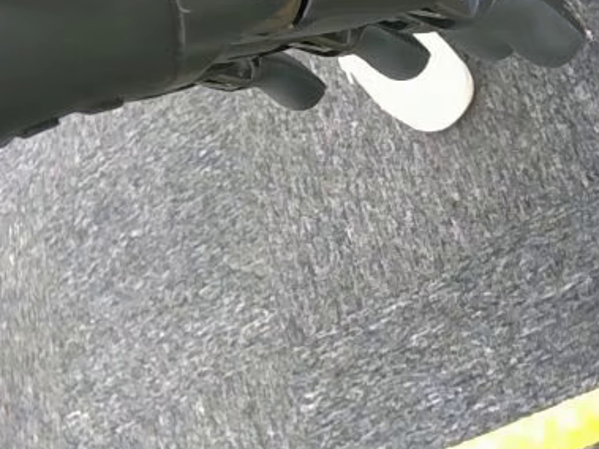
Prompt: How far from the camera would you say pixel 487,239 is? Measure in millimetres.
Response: 572mm

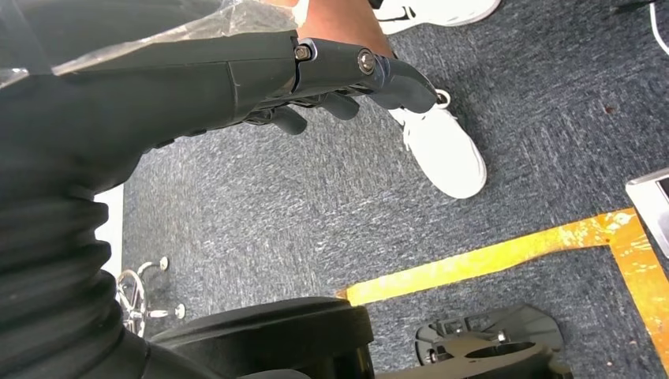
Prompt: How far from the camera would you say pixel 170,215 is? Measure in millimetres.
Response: 1015mm

